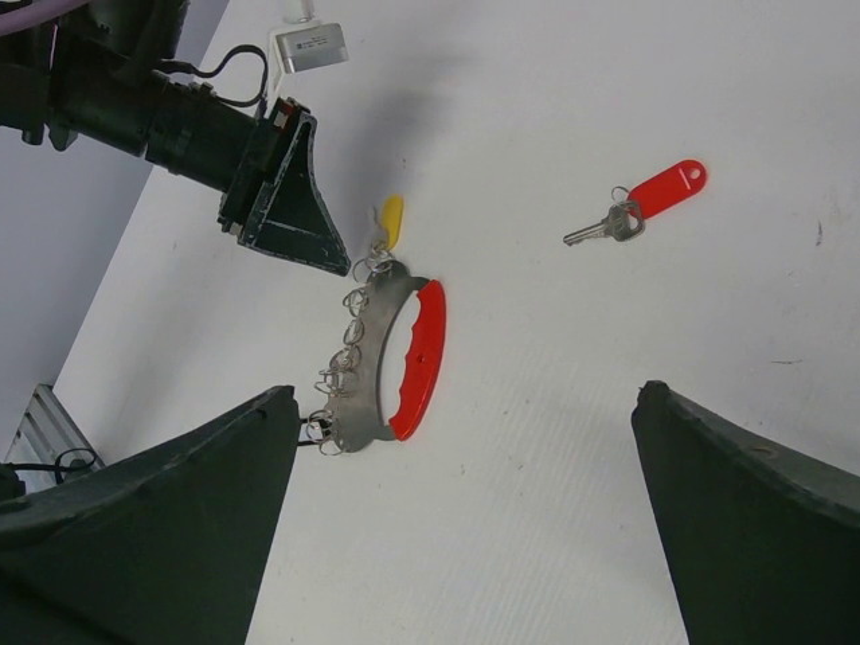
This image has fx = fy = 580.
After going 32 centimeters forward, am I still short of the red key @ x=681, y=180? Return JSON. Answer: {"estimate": false}
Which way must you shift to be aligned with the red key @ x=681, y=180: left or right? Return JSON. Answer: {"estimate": "right"}
